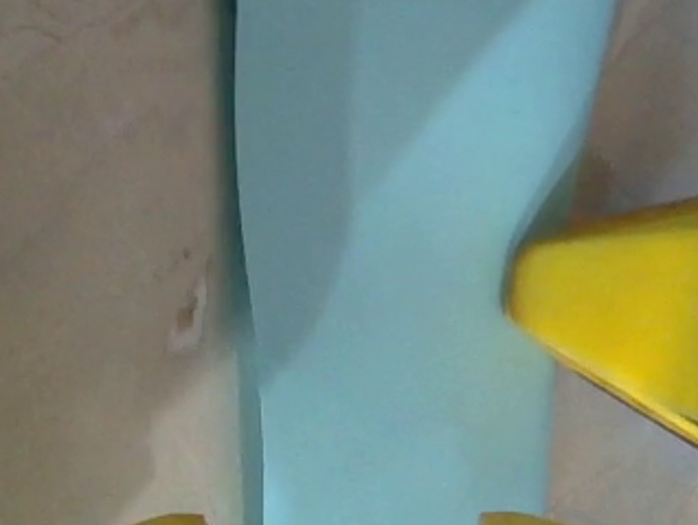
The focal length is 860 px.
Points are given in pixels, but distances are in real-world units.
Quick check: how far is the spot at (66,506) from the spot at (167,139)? 4.2 centimetres.
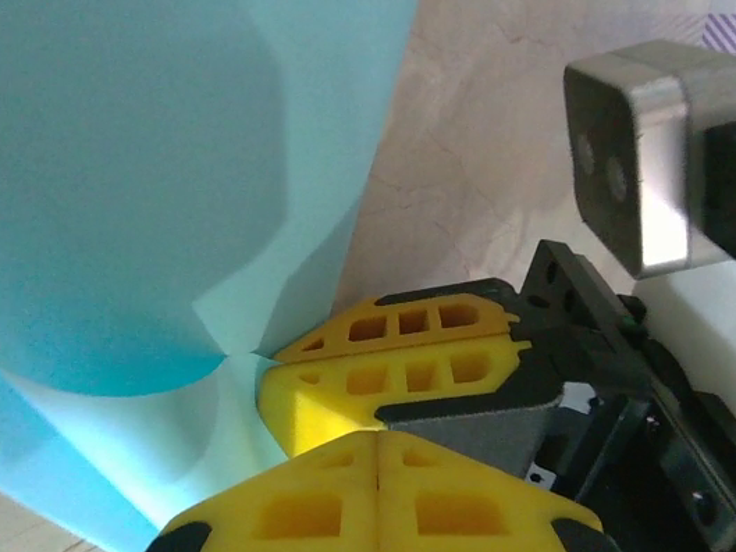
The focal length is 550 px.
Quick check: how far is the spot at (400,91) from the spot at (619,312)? 8.6 centimetres.
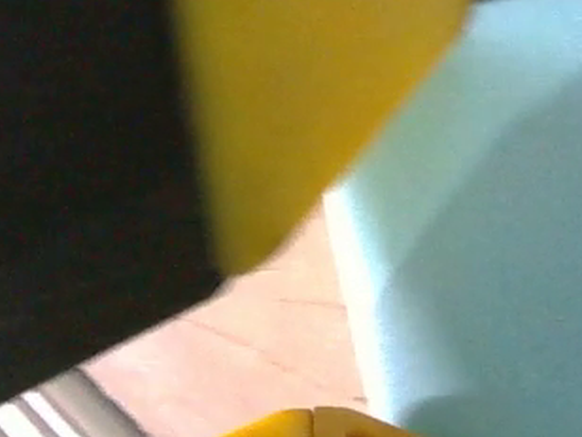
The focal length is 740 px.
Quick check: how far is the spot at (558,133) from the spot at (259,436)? 4.6 centimetres.
